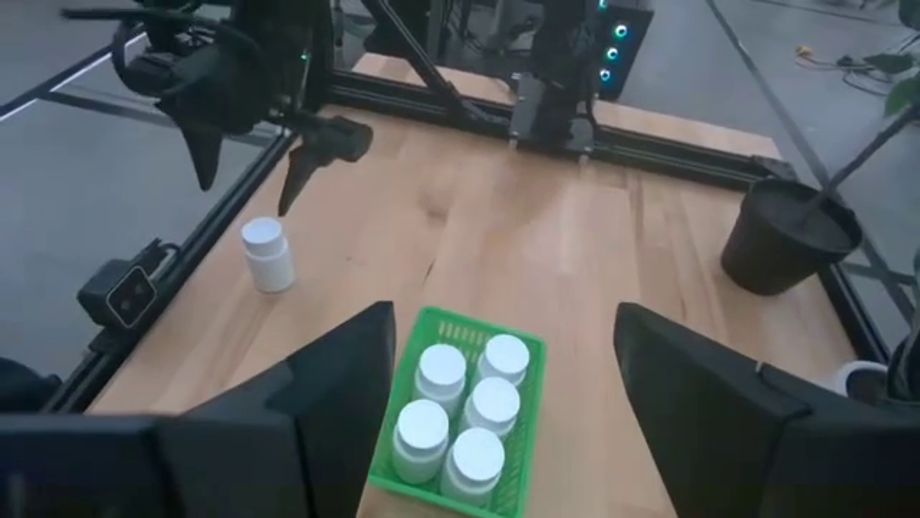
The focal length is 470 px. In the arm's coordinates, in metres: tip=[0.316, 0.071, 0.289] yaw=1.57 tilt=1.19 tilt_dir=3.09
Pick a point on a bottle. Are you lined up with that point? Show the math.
Bottle: pixel (420, 433)
Spot straight below the gripper: below the image
Offset right in the image ≈ -0.010 m
Offset up in the image ≈ 0.086 m
Image right, in the arm's axes = (cos(yaw), sin(yaw)) = (cos(1.57), sin(1.57)) = (0.001, 1.000)
Image up, in the arm's axes = (-sin(yaw), cos(yaw)) = (-1.000, 0.001)
Move = offset right · image right + offset up · image up = -0.010 · (0.001, 1.000) + 0.086 · (-1.000, 0.001) = (-0.086, -0.010) m
Target = tip + move = (0.316, 0.071) + (-0.086, -0.010) = (0.230, 0.061) m
Length of the move = √((-0.086)² + (-0.010)²) = 0.087 m
Lined up (within 0.02 m)? 0.087 ≥ 0.02, so no
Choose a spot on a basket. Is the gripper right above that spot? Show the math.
Basket: pixel (442, 325)
Spot straight below the gripper: below the image
Offset right in the image ≈ 0.003 m
Offset up in the image ≈ 0.200 m
Image right, in the arm's axes = (cos(yaw), sin(yaw)) = (cos(1.57), sin(1.57)) = (0.001, 1.000)
Image up, in the arm's axes = (-sin(yaw), cos(yaw)) = (-1.000, 0.001)
Move = offset right · image right + offset up · image up = 0.003 · (0.001, 1.000) + 0.200 · (-1.000, 0.001) = (-0.200, 0.003) m
Target = tip + move = (0.316, 0.071) + (-0.200, 0.003) = (0.116, 0.074) m
Length of the move = √((-0.200)² + 0.003²) = 0.200 m
Lined up (within 0.02 m)? 0.200 ≥ 0.02, so no
